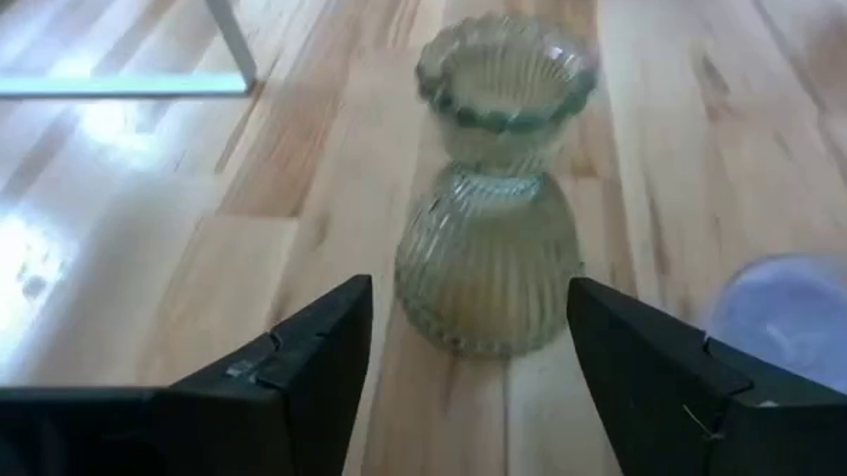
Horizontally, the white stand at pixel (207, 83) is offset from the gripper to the left.
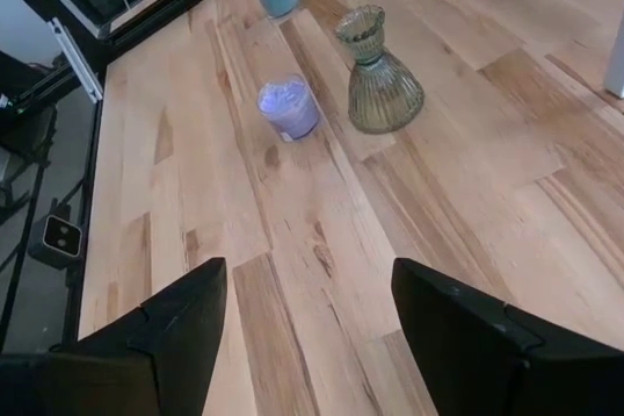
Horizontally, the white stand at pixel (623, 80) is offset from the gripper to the right.
